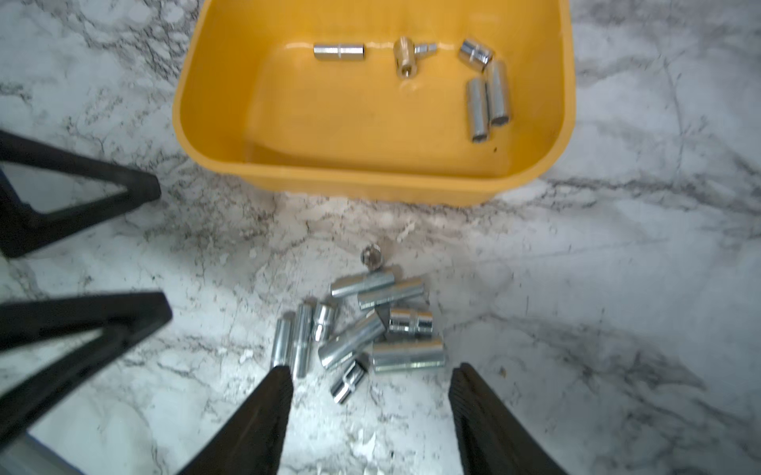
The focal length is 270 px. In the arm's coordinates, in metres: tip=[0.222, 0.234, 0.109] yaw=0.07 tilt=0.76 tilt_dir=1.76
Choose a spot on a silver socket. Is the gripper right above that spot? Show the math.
Silver socket: at (410, 287)
Going straight down, the gripper lands at: (387, 351)
Offset right in the picture: about 0.018 m
Offset up in the picture: about 0.040 m
Picture right, in the arm's axes = (cos(yaw), sin(yaw)) = (cos(0.07), sin(0.07)) = (0.998, 0.070)
Picture up, in the arm's axes = (-sin(yaw), cos(yaw)) = (-0.070, 0.998)
Move = offset right * picture right + offset up * picture up = 0.018 * (0.998, 0.070) + 0.040 * (-0.070, 0.998) = (0.015, 0.041) m
New position = tip + move = (0.222, 0.234) + (0.015, 0.041) = (0.237, 0.275) m
Length of the move = sqrt(0.015^2 + 0.041^2) = 0.044 m
Lined up (within 0.02 m)? 0.044 >= 0.02, so no
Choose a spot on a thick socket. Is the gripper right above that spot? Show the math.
Thick socket: at (347, 343)
Going straight down, the gripper lands at: (387, 351)
Offset right in the picture: about -0.028 m
Offset up in the picture: about 0.004 m
Picture right, in the arm's axes = (cos(yaw), sin(yaw)) = (cos(0.07), sin(0.07)) = (0.998, 0.070)
Picture up, in the arm's axes = (-sin(yaw), cos(yaw)) = (-0.070, 0.998)
Move = offset right * picture right + offset up * picture up = -0.028 * (0.998, 0.070) + 0.004 * (-0.070, 0.998) = (-0.028, 0.002) m
New position = tip + move = (0.222, 0.234) + (-0.028, 0.002) = (0.194, 0.236) m
Length of the move = sqrt((-0.028)^2 + 0.002^2) = 0.028 m
Lined up (within 0.02 m)? 0.028 >= 0.02, so no
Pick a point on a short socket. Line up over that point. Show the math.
Short socket: at (402, 46)
Going straight down, the gripper lands at: (387, 351)
Offset right in the picture: about 0.017 m
Offset up in the picture: about 0.226 m
Picture right, in the arm's axes = (cos(yaw), sin(yaw)) = (cos(0.07), sin(0.07)) = (0.998, 0.070)
Picture up, in the arm's axes = (-sin(yaw), cos(yaw)) = (-0.070, 0.998)
Move = offset right * picture right + offset up * picture up = 0.017 * (0.998, 0.070) + 0.226 * (-0.070, 0.998) = (0.001, 0.227) m
New position = tip + move = (0.222, 0.234) + (0.001, 0.227) = (0.223, 0.461) m
Length of the move = sqrt(0.001^2 + 0.227^2) = 0.227 m
Lined up already (within 0.02 m)? 0.227 >= 0.02, so no
